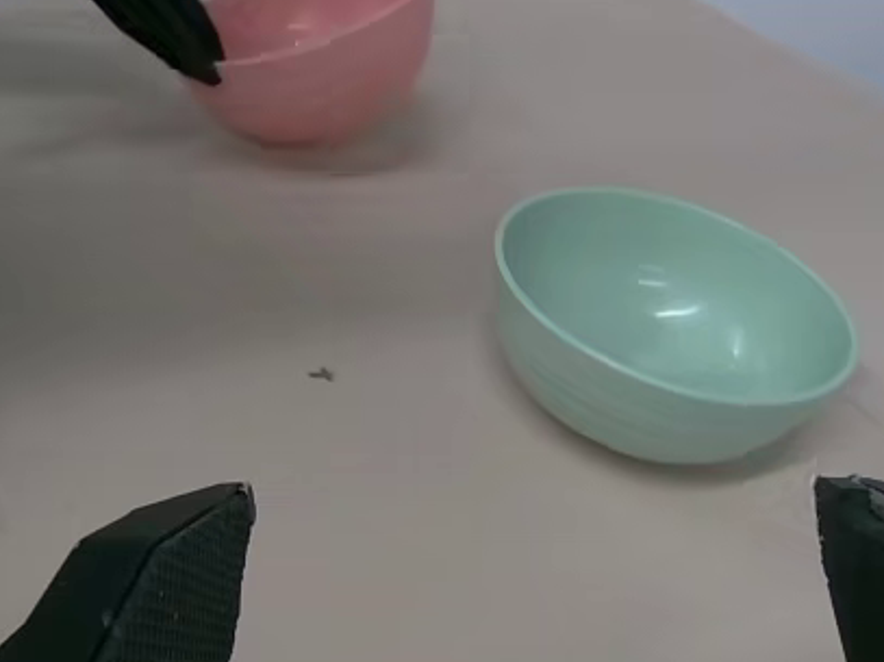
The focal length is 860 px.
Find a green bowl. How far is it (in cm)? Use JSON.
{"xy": [674, 331], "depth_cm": 33.6}
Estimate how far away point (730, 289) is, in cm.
33.8
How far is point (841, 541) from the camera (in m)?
0.094
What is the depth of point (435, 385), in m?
0.299
